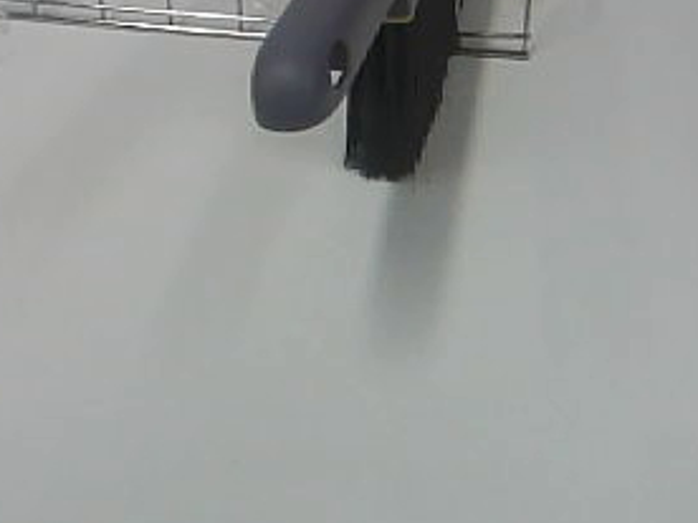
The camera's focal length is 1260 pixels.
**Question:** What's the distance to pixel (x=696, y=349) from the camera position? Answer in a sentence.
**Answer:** Relative to the camera, pixel (x=696, y=349) sits at a depth of 0.495 metres.

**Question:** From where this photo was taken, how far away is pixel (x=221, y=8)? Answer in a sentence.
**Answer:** Relative to the camera, pixel (x=221, y=8) sits at a depth of 0.677 metres.

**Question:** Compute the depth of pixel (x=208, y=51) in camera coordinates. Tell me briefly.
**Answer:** The camera is separated from pixel (x=208, y=51) by 0.647 metres.

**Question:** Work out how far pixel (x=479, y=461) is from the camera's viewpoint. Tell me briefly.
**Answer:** The camera's distance to pixel (x=479, y=461) comes out to 0.451 metres.

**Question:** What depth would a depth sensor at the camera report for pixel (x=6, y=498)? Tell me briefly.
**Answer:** The depth of pixel (x=6, y=498) is 0.434 metres.

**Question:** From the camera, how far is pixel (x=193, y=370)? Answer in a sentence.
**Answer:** Seen from the camera, pixel (x=193, y=370) lies at a depth of 0.482 metres.

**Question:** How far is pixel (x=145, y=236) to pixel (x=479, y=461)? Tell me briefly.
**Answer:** Straight-line distance, pixel (x=145, y=236) to pixel (x=479, y=461): 0.180 metres.

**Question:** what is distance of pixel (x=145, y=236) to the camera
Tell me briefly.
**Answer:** Looking through the camera, pixel (x=145, y=236) is about 0.539 metres away.

